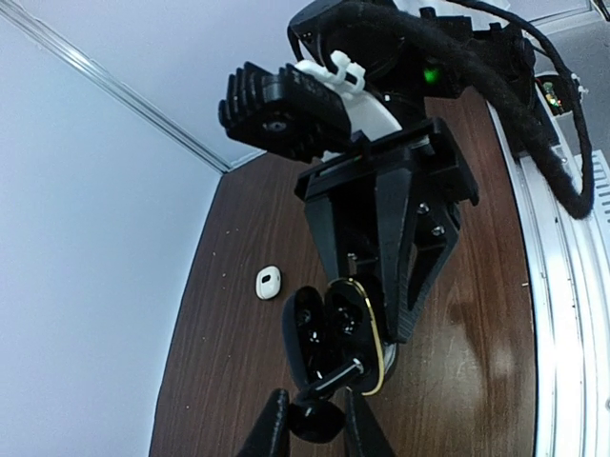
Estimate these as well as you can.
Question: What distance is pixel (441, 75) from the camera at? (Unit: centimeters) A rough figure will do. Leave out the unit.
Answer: 21

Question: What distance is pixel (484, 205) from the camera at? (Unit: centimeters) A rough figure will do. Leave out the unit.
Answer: 35

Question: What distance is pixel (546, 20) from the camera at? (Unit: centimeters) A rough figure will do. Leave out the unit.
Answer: 39

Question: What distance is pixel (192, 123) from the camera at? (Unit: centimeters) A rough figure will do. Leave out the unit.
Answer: 80

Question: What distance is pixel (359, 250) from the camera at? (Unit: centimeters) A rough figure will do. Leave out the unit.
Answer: 19

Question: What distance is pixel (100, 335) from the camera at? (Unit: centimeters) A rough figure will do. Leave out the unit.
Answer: 57

